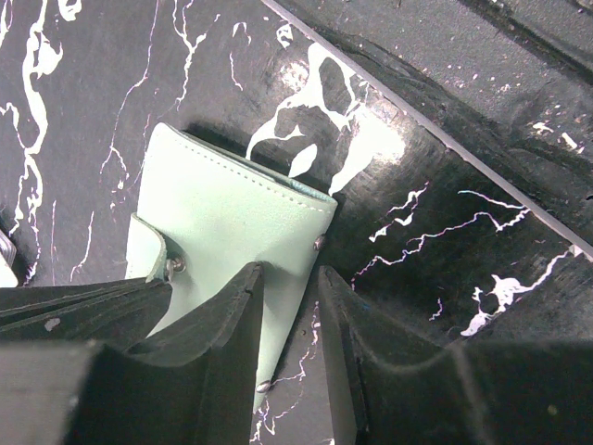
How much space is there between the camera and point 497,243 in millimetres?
122

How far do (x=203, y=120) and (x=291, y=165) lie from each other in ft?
0.137

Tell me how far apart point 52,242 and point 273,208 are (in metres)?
0.158

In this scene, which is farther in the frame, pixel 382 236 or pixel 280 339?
pixel 280 339

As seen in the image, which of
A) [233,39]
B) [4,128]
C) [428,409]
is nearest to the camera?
[428,409]

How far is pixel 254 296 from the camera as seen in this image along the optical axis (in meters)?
0.119

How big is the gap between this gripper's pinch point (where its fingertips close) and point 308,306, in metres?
0.019

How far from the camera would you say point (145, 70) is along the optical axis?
6.48 inches

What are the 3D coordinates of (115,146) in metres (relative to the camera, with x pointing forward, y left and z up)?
(0.184, 0.083, 0.035)

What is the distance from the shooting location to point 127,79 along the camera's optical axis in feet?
0.558

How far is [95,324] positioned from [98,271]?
100 millimetres

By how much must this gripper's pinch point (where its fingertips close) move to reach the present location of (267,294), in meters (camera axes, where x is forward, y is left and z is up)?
(0.005, 0.009, -0.009)

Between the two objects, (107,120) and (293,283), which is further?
(107,120)

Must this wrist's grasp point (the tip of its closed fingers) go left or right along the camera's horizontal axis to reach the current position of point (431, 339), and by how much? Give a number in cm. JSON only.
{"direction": "right", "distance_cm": 5.0}

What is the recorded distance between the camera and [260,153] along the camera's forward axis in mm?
151

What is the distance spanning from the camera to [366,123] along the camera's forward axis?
5.13 inches

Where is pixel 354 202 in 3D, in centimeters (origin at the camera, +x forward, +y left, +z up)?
(14.0, -2.0, 0.7)

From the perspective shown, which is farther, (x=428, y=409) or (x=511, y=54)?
(x=511, y=54)

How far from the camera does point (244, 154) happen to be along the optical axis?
0.506 feet

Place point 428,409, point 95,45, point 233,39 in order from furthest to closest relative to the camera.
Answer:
1. point 95,45
2. point 233,39
3. point 428,409

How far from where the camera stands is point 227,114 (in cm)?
15.3

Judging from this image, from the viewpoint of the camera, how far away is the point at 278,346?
163 millimetres

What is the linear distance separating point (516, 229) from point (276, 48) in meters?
0.097

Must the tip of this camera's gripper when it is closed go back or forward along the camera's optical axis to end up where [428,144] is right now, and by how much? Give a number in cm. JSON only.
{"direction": "back", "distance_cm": 2.6}

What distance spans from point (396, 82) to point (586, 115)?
57mm

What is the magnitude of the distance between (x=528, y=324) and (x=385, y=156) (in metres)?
0.070

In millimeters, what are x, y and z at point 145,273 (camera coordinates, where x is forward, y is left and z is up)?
(173, 66, -22)
